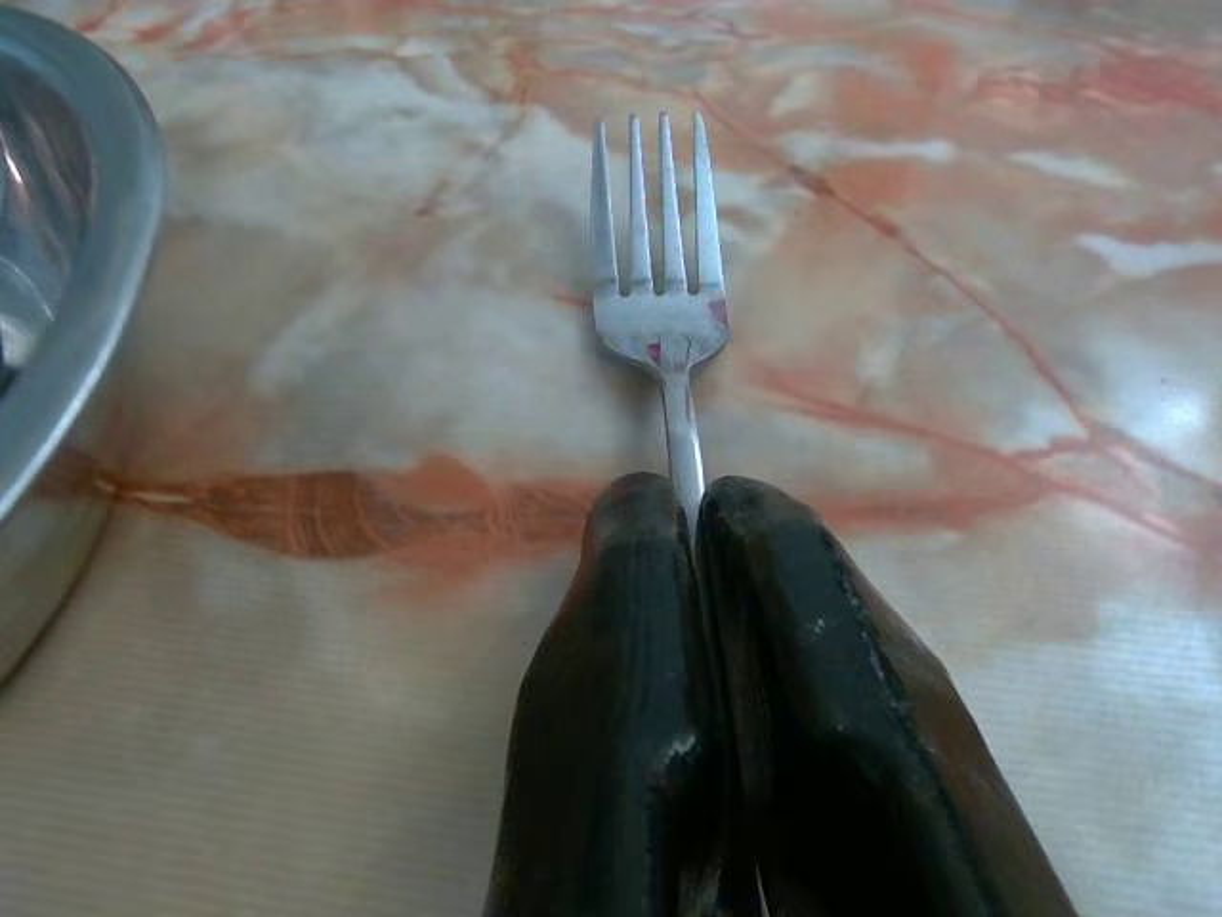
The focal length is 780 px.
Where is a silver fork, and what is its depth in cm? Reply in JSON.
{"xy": [669, 325], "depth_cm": 13.5}
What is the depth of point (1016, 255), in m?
0.155
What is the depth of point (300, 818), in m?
0.090
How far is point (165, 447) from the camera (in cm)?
12.1
